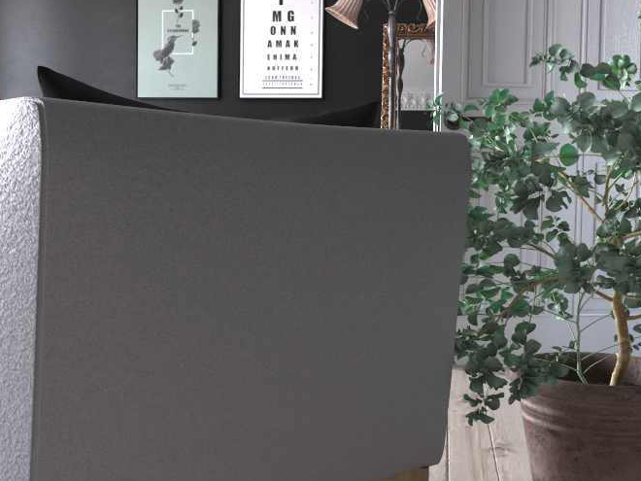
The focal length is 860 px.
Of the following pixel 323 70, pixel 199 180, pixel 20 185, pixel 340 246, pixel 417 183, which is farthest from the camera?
pixel 323 70

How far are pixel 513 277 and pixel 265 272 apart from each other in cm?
71

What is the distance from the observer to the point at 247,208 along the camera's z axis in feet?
3.47

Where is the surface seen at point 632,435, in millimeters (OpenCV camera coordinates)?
(602, 376, 1655)

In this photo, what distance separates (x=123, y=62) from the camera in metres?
8.07

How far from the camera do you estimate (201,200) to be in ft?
3.33

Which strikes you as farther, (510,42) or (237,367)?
(510,42)

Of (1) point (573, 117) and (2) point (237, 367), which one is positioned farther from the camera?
(1) point (573, 117)

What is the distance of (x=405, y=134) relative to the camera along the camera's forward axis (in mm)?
1273

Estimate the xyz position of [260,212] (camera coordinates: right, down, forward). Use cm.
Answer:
(-7, -4, 107)

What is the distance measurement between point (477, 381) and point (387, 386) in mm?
228

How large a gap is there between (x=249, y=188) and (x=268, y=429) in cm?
32

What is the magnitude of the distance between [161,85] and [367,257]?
7096 millimetres

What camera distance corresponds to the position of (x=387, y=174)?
4.01 feet

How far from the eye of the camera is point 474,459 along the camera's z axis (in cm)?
228

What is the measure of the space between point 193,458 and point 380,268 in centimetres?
37

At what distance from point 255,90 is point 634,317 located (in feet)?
21.1

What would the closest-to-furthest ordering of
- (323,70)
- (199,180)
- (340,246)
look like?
(199,180) → (340,246) → (323,70)

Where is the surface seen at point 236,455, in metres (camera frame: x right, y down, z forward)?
(-0.11, 0.27, 1.11)

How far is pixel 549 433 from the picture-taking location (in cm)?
173

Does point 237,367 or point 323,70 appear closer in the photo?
point 237,367

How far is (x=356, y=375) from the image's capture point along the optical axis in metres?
1.22

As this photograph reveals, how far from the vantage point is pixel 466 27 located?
340 centimetres
